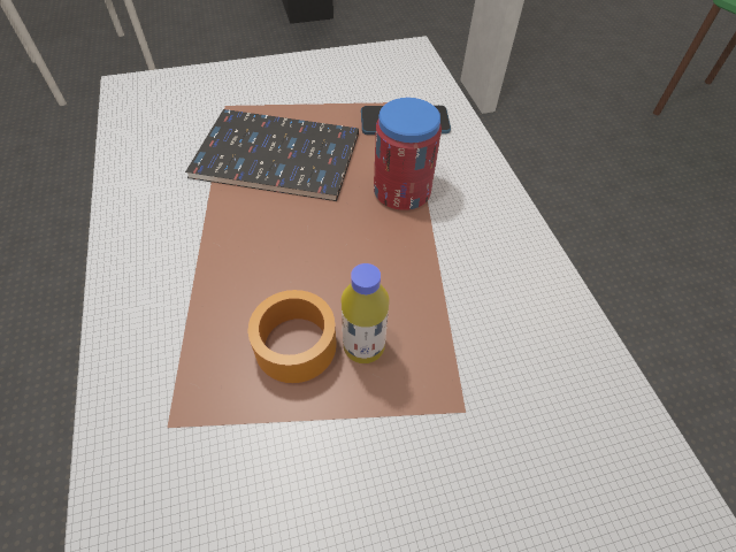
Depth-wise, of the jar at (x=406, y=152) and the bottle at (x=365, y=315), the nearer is the bottle.
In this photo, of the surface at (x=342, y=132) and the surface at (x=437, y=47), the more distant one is the surface at (x=437, y=47).
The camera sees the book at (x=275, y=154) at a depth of 80.5 centimeters.
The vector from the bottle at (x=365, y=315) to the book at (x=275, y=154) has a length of 40.0 centimeters.
